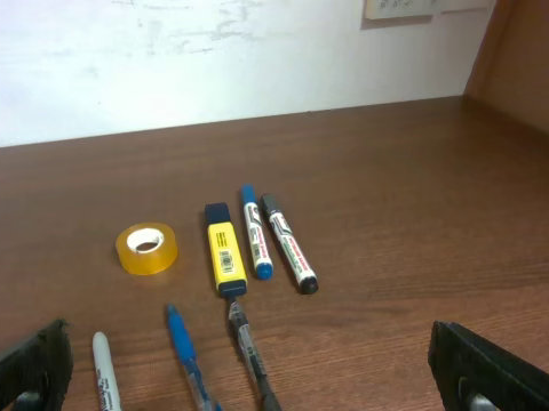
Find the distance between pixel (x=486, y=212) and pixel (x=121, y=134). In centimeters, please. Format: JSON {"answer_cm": 50.9}
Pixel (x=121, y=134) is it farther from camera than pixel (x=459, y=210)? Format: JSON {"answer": true}
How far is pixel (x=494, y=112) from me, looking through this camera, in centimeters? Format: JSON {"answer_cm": 63.0}
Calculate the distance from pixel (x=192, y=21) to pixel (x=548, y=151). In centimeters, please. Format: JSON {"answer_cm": 52.1}
